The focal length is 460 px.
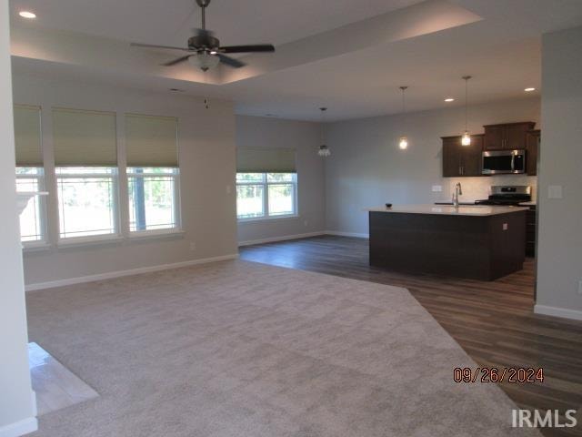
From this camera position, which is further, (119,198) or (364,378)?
(119,198)

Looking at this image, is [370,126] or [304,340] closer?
[304,340]

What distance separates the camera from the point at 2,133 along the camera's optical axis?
2.36 metres

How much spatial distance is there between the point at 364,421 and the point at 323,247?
6513 millimetres

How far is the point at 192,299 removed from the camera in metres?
5.16

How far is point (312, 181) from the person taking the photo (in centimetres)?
1088

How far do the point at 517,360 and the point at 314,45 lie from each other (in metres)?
3.77

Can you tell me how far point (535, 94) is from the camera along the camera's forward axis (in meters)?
7.55

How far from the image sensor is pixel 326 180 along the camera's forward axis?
1112 centimetres

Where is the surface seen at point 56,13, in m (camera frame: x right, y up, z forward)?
(-2.27, 1.99, 4.44)

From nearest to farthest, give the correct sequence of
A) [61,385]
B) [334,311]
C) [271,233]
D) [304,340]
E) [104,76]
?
[61,385], [304,340], [334,311], [104,76], [271,233]

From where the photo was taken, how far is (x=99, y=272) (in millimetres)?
6324

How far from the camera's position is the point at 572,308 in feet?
13.9

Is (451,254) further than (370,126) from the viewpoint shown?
No

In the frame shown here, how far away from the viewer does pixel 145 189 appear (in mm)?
6832

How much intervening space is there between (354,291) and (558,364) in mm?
2432

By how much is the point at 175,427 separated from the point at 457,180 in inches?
301

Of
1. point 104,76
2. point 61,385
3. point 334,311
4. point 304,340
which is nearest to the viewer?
point 61,385

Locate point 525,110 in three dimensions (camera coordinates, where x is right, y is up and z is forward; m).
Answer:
(4.03, 1.85, 7.89)

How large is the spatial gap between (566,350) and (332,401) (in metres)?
1.99

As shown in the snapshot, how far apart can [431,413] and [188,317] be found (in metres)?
2.63

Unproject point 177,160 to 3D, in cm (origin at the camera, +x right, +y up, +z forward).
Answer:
(-175, 89, 709)

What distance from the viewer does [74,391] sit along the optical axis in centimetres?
299
